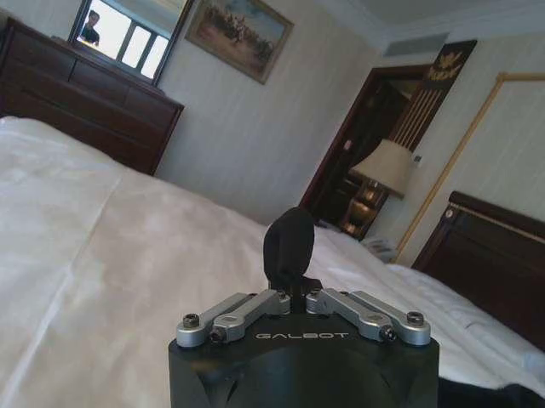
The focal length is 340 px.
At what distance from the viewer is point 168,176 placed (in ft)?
10.458

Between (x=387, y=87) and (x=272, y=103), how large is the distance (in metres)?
1.187

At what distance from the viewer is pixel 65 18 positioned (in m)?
2.518

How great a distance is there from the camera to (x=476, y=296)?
5.737ft

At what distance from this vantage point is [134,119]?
8.163 ft

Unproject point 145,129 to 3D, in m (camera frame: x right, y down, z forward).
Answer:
(-0.983, -0.602, 2.538)

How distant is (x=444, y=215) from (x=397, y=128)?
1026 millimetres

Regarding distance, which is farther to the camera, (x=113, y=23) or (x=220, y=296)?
(x=113, y=23)

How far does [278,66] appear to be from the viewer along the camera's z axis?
3191mm

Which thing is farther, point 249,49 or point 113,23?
point 249,49

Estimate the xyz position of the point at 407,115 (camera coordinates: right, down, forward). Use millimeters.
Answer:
(1086, -767, 2734)

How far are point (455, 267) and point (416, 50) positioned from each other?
206.3 cm

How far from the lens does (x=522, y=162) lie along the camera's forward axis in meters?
1.836

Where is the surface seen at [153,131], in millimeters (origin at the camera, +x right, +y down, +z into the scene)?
(-926, -594, 2559)

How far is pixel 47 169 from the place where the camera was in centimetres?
78.8

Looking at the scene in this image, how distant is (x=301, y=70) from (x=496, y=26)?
160.4 cm

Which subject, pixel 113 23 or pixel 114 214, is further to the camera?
pixel 113 23

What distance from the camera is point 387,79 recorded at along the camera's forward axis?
3.290 meters

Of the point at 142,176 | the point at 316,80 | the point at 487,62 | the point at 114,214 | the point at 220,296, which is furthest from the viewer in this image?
the point at 316,80

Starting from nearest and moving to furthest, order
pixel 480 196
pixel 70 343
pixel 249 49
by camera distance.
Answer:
pixel 70 343
pixel 480 196
pixel 249 49

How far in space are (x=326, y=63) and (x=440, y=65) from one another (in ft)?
3.646

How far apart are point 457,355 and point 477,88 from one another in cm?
210.3

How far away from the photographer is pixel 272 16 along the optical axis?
3012mm
